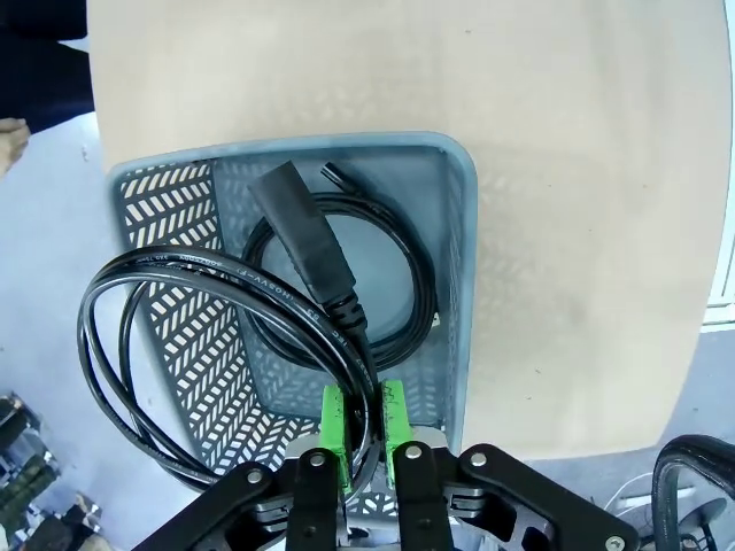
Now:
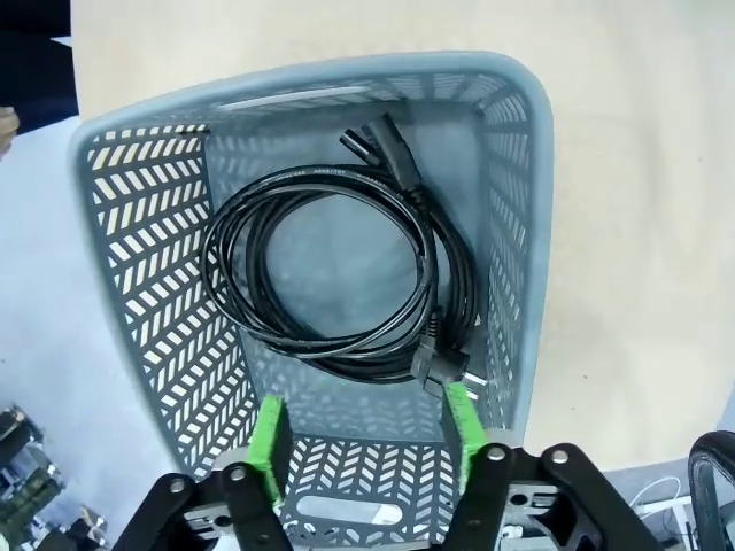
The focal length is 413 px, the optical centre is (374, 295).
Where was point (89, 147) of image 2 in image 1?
[122, 181]
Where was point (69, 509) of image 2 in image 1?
[64, 495]
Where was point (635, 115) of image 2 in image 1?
[582, 149]
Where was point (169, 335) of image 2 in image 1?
[184, 330]
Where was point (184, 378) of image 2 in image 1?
[195, 365]
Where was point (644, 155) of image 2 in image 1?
[590, 183]
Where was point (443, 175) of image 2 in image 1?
[412, 200]
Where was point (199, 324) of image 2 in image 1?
[208, 320]
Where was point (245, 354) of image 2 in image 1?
[245, 344]
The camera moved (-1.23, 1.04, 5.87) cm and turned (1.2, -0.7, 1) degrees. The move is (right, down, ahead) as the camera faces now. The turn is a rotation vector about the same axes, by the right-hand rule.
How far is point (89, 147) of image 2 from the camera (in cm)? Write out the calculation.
In image 1: (122, 181)
Lens distortion: too large to triangulate
Depth ≈ 16.6 cm
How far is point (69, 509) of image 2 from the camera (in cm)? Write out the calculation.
In image 1: (64, 495)
Lens distortion: too large to triangulate
Depth ≈ 269.7 cm
